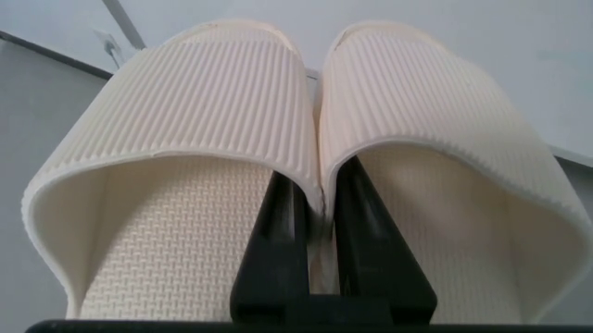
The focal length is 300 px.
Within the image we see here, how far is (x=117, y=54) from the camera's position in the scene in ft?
3.081

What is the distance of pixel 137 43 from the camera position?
85.0 centimetres
